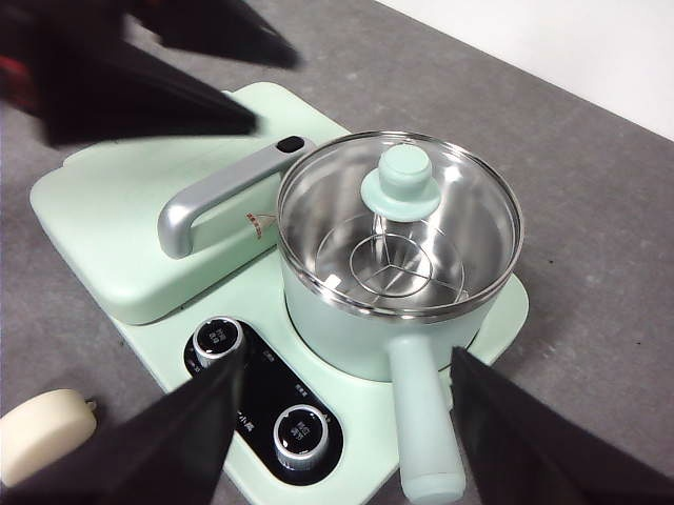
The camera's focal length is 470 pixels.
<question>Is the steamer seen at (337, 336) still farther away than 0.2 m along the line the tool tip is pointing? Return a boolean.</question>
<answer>False</answer>
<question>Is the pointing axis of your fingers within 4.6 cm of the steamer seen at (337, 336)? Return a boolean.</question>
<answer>False</answer>
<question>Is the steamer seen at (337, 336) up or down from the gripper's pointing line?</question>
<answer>Down</answer>
